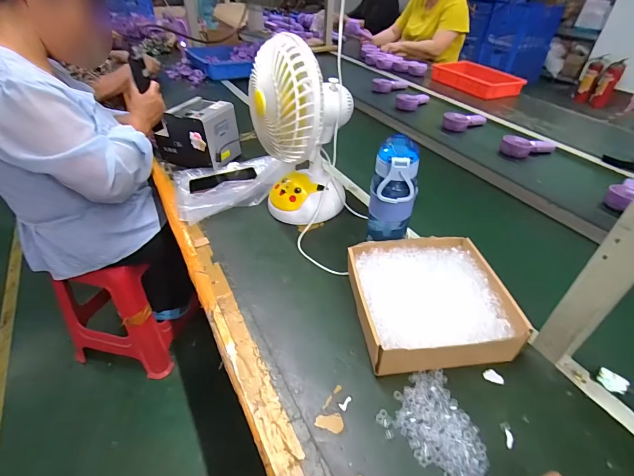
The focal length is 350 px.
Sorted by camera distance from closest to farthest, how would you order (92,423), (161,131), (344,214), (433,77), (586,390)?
(586,390)
(344,214)
(161,131)
(92,423)
(433,77)

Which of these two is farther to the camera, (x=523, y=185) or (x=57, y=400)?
(x=57, y=400)

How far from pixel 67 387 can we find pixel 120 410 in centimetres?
18.8

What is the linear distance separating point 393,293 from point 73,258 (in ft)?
2.77

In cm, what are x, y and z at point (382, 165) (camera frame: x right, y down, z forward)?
(10.3, -11.4, 54.8)

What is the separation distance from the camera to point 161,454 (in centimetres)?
102.5

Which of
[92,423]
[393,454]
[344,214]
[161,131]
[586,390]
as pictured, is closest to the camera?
[393,454]

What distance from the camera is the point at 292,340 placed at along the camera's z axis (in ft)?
1.72

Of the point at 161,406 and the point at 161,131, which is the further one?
the point at 161,406

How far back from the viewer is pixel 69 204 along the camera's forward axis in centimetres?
83.8

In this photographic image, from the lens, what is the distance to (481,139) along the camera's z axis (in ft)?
3.75

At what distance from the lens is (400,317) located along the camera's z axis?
0.50 meters

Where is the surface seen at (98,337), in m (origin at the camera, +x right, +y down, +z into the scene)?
(-0.739, 0.335, 1.171)

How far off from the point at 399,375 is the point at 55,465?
1084 millimetres

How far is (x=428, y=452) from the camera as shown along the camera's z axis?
1.314ft

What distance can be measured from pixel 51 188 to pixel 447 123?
1172 mm

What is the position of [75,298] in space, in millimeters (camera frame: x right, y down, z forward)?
(-782, 197, 1124)

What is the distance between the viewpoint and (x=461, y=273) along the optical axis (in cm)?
54.1

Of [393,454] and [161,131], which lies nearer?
[393,454]

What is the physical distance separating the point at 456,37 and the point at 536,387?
1934 millimetres

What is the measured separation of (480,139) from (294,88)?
837 mm

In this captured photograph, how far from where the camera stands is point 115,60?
4.474 feet

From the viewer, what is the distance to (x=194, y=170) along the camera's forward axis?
880 mm
